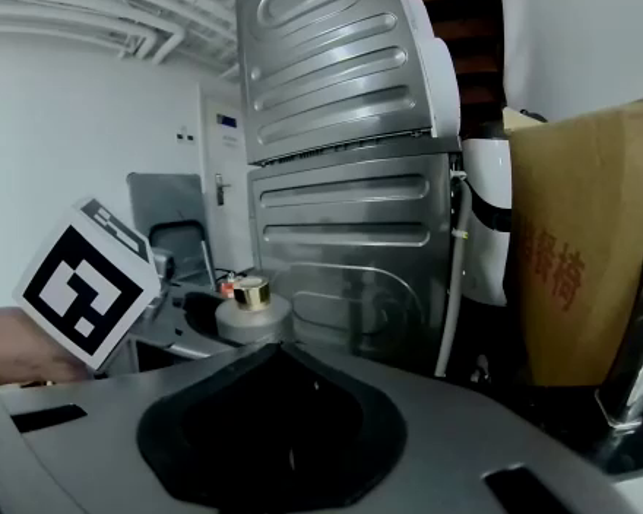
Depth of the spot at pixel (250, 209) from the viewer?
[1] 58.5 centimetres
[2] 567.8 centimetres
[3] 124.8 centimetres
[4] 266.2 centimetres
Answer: 1
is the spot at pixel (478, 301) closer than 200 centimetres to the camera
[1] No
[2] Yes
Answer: 2
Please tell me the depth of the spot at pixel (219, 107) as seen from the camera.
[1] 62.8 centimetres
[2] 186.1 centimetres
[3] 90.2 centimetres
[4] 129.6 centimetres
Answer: 2
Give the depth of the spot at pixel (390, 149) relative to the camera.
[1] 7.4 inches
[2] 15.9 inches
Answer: 2
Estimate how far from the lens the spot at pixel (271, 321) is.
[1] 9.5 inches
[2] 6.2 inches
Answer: 2
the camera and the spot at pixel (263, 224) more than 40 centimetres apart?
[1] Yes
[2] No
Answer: 1
